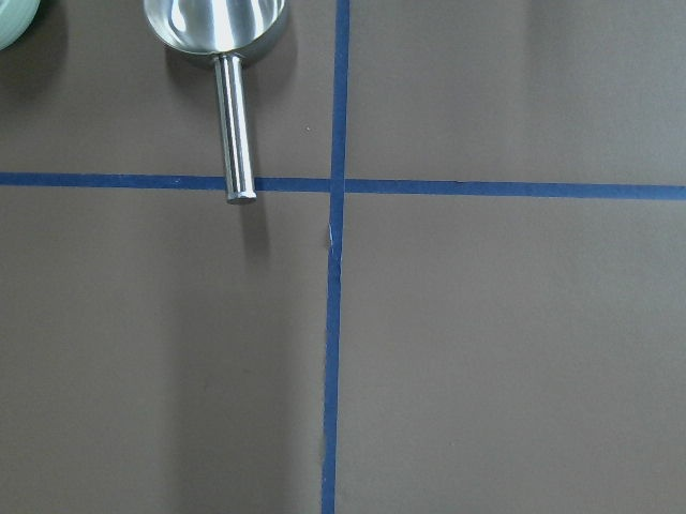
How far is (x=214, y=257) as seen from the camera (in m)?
0.367

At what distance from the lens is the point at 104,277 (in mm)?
369

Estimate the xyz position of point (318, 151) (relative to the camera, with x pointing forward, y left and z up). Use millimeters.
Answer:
(364, 19, 76)

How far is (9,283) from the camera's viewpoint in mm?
371

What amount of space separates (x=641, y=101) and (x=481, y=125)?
4.57 inches

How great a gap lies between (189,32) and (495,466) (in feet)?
1.236

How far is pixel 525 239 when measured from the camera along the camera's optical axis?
0.360 meters

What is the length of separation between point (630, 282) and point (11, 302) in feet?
1.502

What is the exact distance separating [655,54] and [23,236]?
19.07 inches

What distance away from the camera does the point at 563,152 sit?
35.9 cm

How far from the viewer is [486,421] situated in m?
0.361

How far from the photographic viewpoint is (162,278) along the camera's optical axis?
36.8 cm

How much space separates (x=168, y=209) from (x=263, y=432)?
17.9cm

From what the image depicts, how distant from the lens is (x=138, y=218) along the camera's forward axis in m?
0.368

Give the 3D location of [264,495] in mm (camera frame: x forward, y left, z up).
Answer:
(366, 59, -177)

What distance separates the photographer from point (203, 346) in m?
0.367

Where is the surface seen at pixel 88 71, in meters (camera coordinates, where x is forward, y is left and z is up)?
(0.369, 0.191, 0.138)

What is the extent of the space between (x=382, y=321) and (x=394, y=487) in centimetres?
12.2
